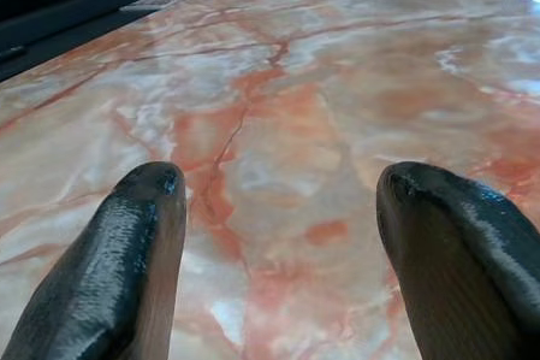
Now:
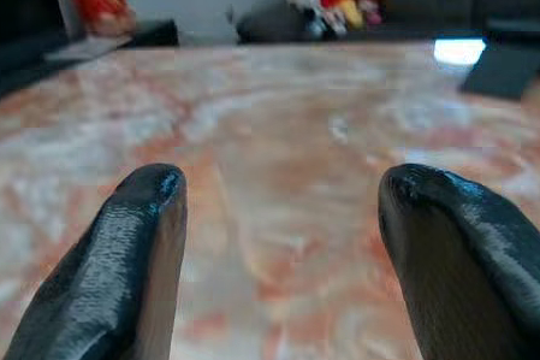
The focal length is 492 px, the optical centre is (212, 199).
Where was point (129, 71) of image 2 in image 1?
[217, 12]
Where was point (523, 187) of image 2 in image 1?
out of view
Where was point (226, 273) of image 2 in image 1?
[343, 187]
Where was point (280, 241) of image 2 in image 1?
[396, 161]
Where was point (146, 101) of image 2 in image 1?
[239, 38]
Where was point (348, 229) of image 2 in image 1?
[467, 151]
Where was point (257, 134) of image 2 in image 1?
[360, 67]
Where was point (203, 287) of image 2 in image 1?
[321, 198]
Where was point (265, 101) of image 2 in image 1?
[364, 37]
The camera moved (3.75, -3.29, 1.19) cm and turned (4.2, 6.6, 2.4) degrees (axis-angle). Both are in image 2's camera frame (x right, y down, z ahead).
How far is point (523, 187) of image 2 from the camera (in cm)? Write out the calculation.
Same point in image 1: out of view, so can't triangulate
Estimated depth ~ 35.0 cm
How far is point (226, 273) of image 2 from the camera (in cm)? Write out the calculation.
Same point in image 1: (343, 187)
Lens distortion: small
Without the rotation = (343, 187) rotated by (-4.2, -6.6, -2.4) degrees = (284, 219)
Parallax in x = 284 - 226 = 58 px
Pixels from centre = 284 - 212 = 72 px
Depth = (focal length * move right - pixels from centre * move ahead) / parallax = (492 * 3.75 - 72 * 1.19) / 58 = (1845 - 85.68) / 58 = 1759.32 / 58 = 30.3 cm
